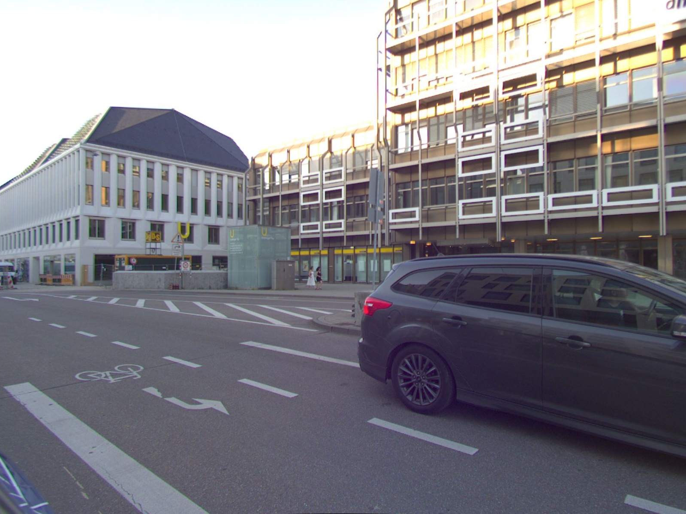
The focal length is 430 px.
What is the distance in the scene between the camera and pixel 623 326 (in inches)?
148

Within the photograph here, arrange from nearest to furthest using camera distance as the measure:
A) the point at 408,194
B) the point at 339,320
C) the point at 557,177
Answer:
the point at 339,320 → the point at 557,177 → the point at 408,194

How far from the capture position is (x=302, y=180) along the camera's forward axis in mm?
37374

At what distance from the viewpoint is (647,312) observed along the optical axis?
3.94 metres

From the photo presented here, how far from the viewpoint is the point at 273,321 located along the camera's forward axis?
1037cm

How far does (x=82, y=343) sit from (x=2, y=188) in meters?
79.1

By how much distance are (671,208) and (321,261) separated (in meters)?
25.0

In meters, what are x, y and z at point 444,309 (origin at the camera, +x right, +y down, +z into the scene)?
(0.92, 0.46, 3.86)

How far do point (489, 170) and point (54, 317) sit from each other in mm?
21809

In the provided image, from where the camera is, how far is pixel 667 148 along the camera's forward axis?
21.0 meters

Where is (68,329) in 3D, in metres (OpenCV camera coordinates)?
(-6.31, 1.61, 9.85)

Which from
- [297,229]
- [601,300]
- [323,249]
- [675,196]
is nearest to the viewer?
[601,300]

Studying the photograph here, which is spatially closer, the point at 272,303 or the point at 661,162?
the point at 272,303

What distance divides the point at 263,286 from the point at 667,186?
22321 millimetres

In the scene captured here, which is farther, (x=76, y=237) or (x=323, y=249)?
(x=76, y=237)

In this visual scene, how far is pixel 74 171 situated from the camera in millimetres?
42312

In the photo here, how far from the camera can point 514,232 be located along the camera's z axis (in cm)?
2481

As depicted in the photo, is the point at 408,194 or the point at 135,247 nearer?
the point at 408,194

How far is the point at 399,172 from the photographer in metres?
29.6

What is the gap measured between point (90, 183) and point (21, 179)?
1069 inches

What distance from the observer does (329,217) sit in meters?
40.5

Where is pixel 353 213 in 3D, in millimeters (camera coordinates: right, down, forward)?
(1054, -4302, 43526)

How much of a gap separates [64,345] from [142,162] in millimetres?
42008
